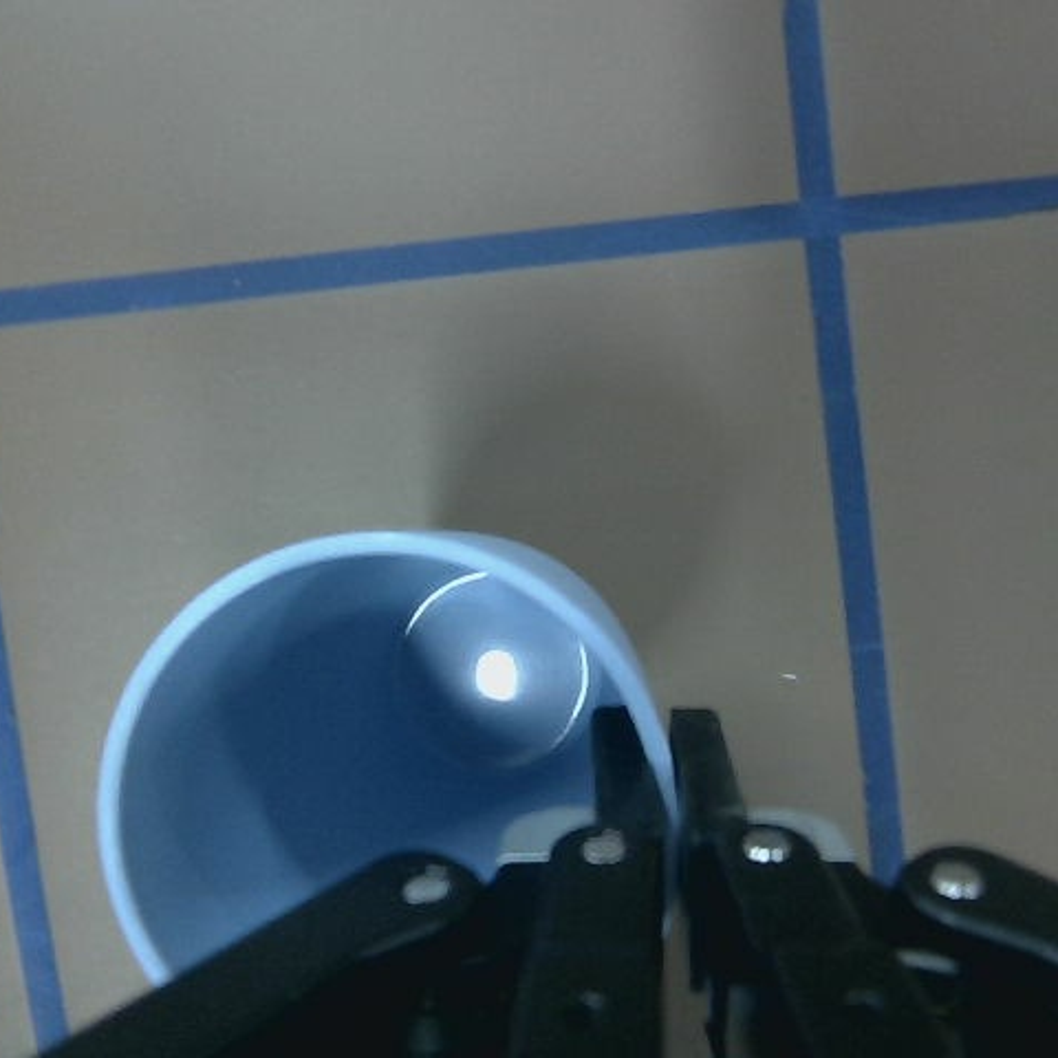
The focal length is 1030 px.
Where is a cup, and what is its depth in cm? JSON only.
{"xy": [305, 748], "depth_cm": 20.6}
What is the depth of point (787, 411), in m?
0.278
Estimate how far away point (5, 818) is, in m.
0.284
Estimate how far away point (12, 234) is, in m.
0.273
